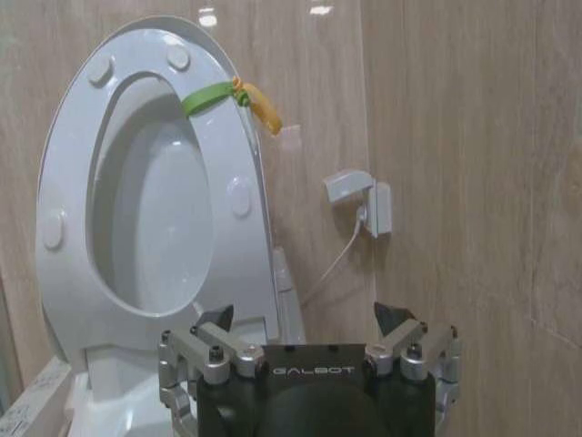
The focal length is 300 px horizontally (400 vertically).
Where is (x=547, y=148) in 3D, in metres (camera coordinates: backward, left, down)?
(-0.309, -0.277, -0.058)

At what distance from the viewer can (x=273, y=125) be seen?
512mm

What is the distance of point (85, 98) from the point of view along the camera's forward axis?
0.49 m

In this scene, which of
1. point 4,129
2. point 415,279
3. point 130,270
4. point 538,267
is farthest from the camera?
point 4,129

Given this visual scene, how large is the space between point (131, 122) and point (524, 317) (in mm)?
655

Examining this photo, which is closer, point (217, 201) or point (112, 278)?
point (217, 201)

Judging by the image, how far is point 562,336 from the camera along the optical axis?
1.003 ft

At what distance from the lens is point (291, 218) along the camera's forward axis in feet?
2.75

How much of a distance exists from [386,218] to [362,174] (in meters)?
0.10

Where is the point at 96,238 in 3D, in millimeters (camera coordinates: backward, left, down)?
(-501, 336, 22)

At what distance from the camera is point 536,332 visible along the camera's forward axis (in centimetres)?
33.7

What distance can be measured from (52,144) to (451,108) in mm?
664

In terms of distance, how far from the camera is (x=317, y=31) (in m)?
0.82

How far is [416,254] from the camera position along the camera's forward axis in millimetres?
607

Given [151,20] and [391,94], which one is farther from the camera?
[391,94]

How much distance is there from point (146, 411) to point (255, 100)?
42.3 centimetres

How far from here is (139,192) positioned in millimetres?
565

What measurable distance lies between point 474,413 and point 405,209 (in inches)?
12.45

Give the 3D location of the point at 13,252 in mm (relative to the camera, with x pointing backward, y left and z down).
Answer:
(-799, 767, 66)

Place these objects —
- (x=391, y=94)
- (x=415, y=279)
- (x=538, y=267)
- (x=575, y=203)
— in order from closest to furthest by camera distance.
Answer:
(x=575, y=203) < (x=538, y=267) < (x=415, y=279) < (x=391, y=94)

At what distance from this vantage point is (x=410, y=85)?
1.941ft

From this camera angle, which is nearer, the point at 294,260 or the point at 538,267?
the point at 538,267

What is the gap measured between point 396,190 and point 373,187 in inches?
2.08
